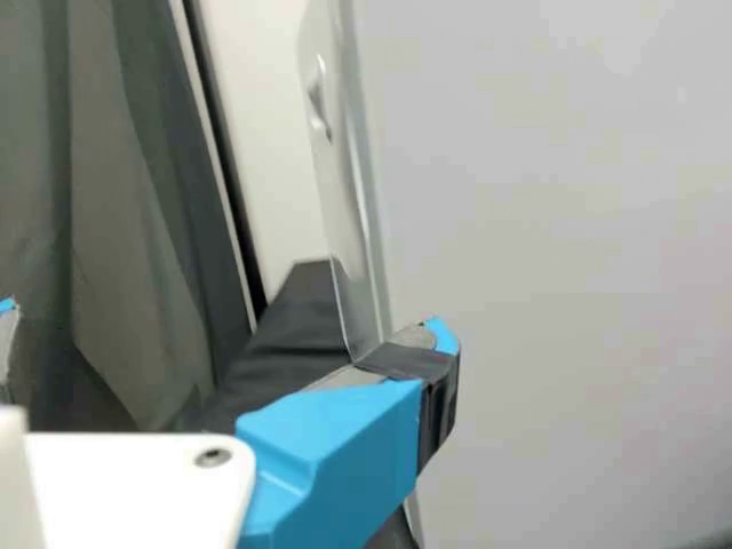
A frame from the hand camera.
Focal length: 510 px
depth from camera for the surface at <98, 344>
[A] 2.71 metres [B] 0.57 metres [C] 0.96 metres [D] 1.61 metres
C

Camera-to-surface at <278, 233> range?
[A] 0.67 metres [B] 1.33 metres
B

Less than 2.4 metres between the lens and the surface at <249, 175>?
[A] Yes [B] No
A

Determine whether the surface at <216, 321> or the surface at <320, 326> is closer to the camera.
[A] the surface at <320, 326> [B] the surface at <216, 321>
A

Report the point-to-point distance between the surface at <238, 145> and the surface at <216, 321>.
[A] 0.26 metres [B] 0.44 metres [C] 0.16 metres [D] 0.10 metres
B

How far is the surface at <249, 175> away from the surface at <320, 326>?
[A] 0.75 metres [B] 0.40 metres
A

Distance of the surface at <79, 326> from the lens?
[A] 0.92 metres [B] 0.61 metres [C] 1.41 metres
A

